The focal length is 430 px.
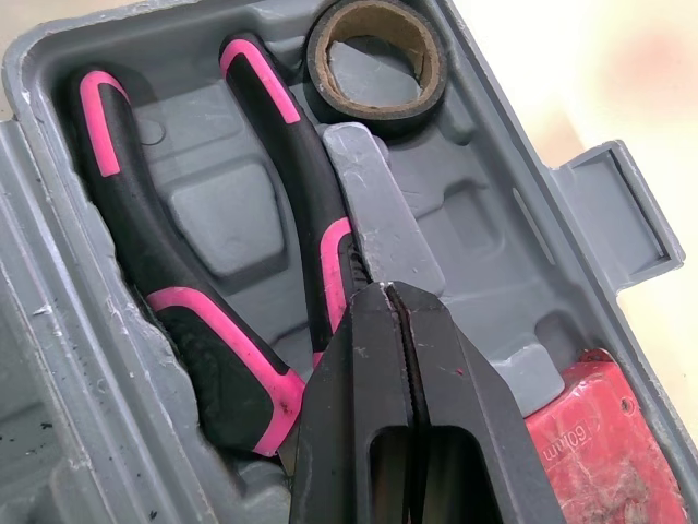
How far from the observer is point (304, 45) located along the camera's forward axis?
0.118 meters

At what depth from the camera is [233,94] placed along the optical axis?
11.5cm

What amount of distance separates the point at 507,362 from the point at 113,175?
106 mm

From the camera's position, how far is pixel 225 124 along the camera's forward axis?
113mm

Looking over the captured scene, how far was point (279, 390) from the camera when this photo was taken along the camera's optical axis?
91mm

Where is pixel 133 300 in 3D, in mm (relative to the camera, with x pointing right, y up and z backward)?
(-48, -8, -93)

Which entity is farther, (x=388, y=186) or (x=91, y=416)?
(x=388, y=186)

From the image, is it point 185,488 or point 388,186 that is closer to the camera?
point 185,488

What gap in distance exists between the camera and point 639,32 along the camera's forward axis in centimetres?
16.2

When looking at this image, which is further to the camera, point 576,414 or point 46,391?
point 576,414

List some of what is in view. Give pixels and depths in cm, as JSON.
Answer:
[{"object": "tape roll", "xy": [430, 93], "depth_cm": 11.9}, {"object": "red tape measure", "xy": [596, 421], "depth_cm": 10.7}, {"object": "pliers", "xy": [142, 263], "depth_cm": 9.3}]

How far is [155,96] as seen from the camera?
0.110 metres

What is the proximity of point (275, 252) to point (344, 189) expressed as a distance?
0.93 inches

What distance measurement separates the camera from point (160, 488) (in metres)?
0.085

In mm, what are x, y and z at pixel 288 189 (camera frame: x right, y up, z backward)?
(-16, 19, -108)

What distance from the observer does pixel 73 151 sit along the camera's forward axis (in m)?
0.098

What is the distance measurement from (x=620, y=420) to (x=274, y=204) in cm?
10.5

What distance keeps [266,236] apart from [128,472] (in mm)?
59
